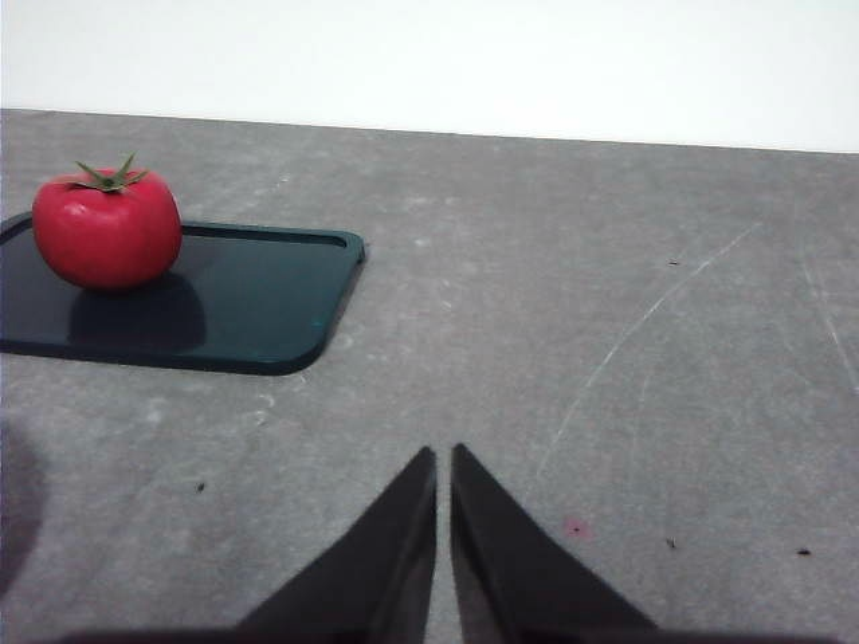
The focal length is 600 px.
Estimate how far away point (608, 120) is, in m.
0.669
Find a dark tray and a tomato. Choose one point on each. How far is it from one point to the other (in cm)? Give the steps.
Dark tray: pixel (251, 298), depth ≈ 37.9 cm
Tomato: pixel (105, 224), depth ≈ 34.4 cm
Difference across the image ≈ 8.2 cm
Depth difference = 37.9 - 34.4 = 3.5 cm
Straight-line distance = √(difference across the image² + depth difference²) = √(8.2² + 3.5²) = 8.9 cm
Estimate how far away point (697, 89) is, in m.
0.645
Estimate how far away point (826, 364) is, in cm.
34.6
